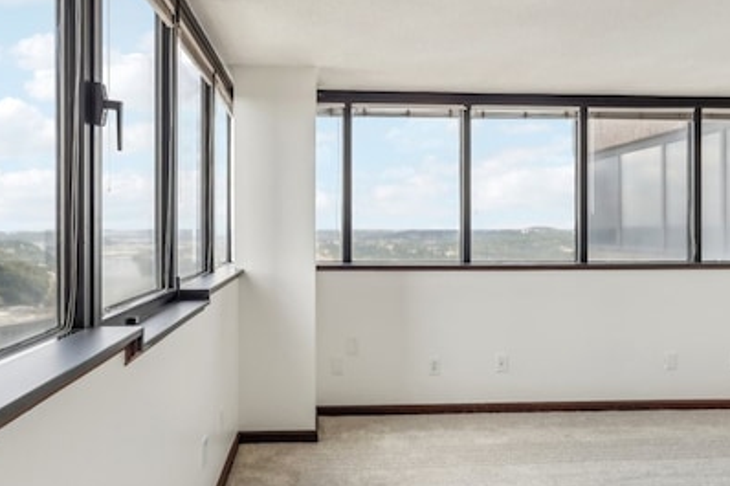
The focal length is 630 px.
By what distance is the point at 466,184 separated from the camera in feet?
14.8

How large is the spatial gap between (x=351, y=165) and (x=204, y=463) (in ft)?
7.95

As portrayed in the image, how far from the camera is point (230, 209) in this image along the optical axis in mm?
3932

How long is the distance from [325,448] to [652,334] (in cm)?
249

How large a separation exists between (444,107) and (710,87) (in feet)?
5.94

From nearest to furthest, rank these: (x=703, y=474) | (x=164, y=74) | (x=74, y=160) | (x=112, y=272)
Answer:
(x=74, y=160) < (x=112, y=272) < (x=164, y=74) < (x=703, y=474)

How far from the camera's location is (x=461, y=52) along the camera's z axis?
3.43 metres

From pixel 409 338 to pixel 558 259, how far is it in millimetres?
1257

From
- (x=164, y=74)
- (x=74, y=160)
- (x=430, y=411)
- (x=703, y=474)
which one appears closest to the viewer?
(x=74, y=160)

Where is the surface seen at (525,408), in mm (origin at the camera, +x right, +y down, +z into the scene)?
(1118, 1151, 4393)

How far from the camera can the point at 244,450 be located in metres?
3.62

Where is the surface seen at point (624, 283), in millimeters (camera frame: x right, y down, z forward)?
(1846, 287, 4487)

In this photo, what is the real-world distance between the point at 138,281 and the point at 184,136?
33.6 inches

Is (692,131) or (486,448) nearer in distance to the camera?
(486,448)

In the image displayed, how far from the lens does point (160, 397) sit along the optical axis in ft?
6.17

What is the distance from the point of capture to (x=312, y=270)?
3800mm

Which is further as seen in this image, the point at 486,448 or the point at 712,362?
the point at 712,362

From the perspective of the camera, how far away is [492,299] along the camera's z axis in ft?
14.5

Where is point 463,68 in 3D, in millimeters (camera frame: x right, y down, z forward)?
(593, -1056, 3795)

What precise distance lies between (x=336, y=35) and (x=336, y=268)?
169 cm

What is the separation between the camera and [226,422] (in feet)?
10.7

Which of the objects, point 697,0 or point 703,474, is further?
point 703,474

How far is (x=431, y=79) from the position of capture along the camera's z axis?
4.06 m
